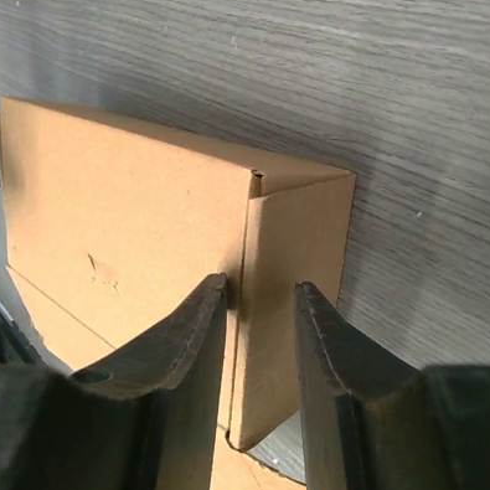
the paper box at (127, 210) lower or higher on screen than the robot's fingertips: higher
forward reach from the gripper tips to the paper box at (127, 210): 0.04 m
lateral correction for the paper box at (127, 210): left
